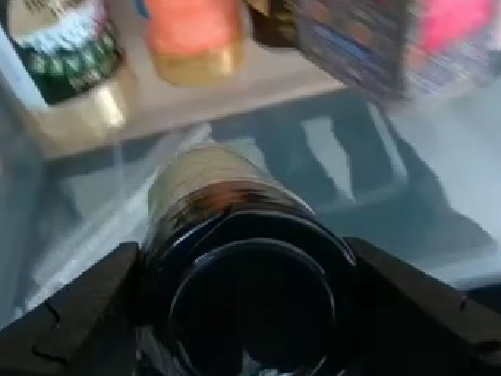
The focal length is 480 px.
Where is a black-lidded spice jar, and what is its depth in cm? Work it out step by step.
Position in the image: (245, 268)
Endpoints: (140, 272), (351, 300)
Apparent span = √((351 − 140)² + (300 − 272)²) = 213 px
Actual span ≈ 3.9 cm
Distance = focal length × actual span / apparent span = 480 × 3.9 / 213 = 8.8 cm
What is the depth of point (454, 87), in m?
0.166
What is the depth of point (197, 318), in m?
0.085
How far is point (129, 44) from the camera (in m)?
0.264
